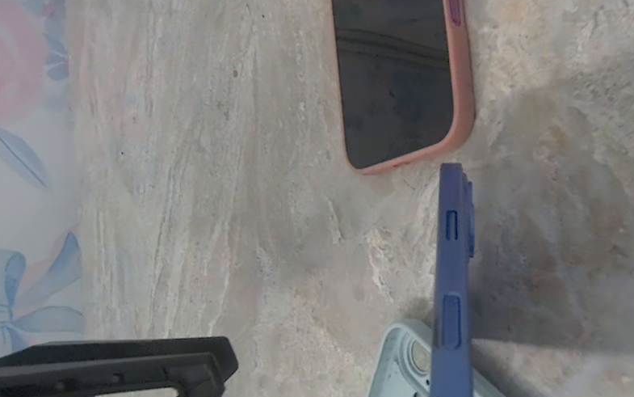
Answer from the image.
In this photo, of pixel (77, 231) and pixel (288, 235), the one closer to the camera is pixel (288, 235).
The actual distance between pixel (77, 231) and pixel (450, 232) is close to 0.648 metres.
From the look of it, pixel (450, 232) is 0.139 metres from the camera.
The camera depth at pixel (86, 74) is 0.672 metres.
Measured from the camera, pixel (143, 138) is 0.523 metres away.
Pixel (430, 162) has a depth from the camera of 0.229 metres.
From the lens, pixel (32, 275) is about 0.740 metres away.
